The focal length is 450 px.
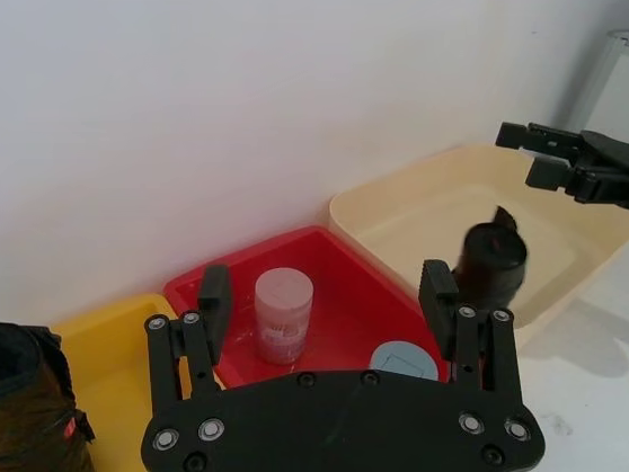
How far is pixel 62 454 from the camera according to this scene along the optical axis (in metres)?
0.248

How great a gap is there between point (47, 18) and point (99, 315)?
0.214m

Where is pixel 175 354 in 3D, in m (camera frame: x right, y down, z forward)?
(-0.047, 0.040, 0.148)

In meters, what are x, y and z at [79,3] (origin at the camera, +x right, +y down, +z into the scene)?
(-0.132, -0.130, 0.247)

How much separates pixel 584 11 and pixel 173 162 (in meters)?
0.726

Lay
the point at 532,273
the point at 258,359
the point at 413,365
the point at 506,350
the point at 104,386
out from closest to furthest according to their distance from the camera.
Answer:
the point at 506,350 → the point at 413,365 → the point at 104,386 → the point at 258,359 → the point at 532,273

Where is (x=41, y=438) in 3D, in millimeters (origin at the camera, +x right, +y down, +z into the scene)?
(-142, 105, 227)

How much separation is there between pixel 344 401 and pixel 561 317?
519mm

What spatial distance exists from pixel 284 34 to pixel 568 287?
1.524 ft

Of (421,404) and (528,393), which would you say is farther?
(528,393)

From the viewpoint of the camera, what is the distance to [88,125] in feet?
0.921

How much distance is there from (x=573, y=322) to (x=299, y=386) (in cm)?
52.6

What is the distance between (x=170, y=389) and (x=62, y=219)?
20.9 centimetres

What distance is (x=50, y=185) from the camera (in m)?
0.280

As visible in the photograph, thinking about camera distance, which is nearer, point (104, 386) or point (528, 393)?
point (104, 386)

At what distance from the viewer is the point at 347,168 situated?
1.675 feet

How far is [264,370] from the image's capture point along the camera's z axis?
0.411 metres

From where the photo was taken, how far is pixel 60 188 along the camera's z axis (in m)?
0.285

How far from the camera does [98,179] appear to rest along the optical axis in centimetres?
30.2

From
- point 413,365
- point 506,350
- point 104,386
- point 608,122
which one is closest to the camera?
point 506,350

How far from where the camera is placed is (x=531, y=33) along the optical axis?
2.092ft

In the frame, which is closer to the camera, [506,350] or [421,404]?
[421,404]

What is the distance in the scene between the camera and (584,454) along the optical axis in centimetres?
39.5
